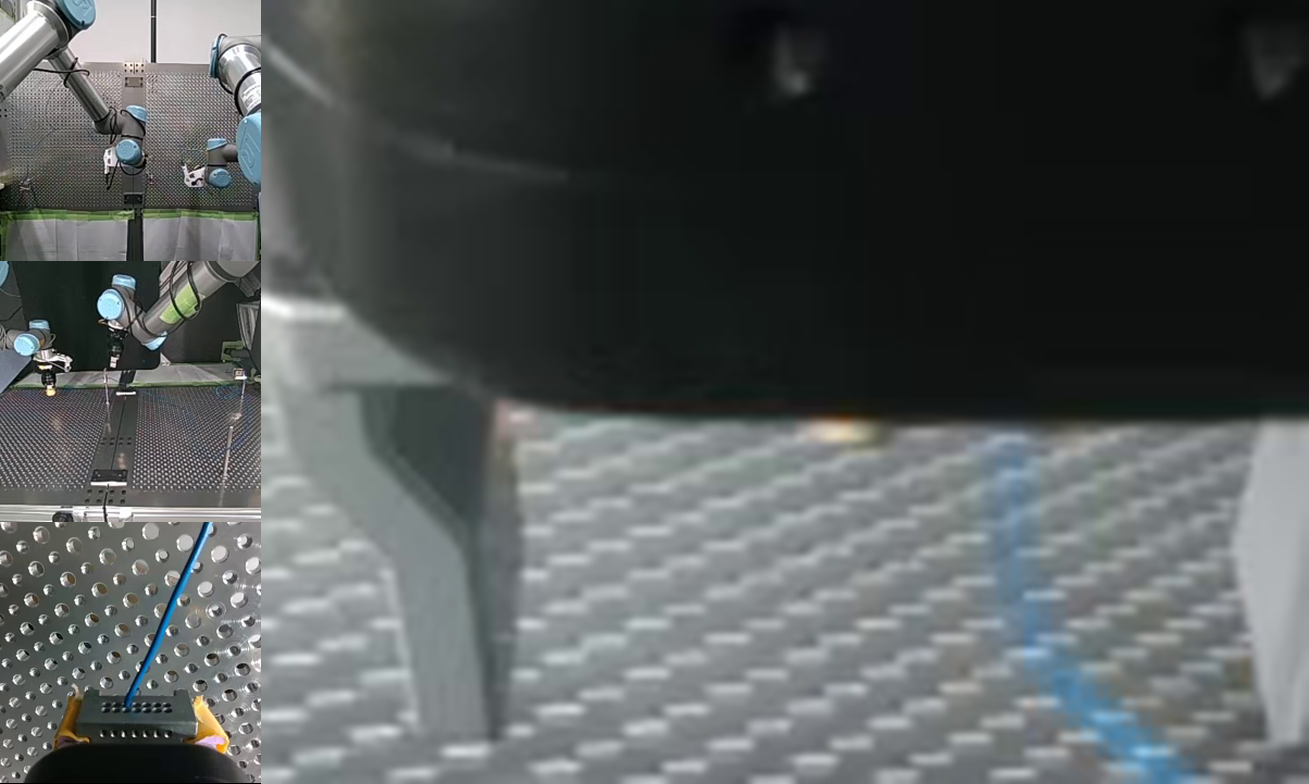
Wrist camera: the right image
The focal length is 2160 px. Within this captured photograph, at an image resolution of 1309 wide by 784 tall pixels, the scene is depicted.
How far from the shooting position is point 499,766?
465 mm

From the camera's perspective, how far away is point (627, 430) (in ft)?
1.959

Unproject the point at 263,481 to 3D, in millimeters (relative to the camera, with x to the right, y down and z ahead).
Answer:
(-129, 22, 533)

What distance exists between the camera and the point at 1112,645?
1.871ft

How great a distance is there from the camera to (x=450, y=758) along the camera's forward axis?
18.22 inches

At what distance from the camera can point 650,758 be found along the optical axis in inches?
18.92

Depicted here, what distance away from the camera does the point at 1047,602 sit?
580 mm

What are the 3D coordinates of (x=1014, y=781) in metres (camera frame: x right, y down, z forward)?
(0.054, 0.092, 0.509)

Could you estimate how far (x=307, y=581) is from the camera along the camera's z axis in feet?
1.653

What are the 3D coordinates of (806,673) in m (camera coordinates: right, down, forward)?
(0.005, 0.069, 0.524)

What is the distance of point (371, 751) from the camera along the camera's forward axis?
0.458 meters

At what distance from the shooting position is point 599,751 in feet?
1.571
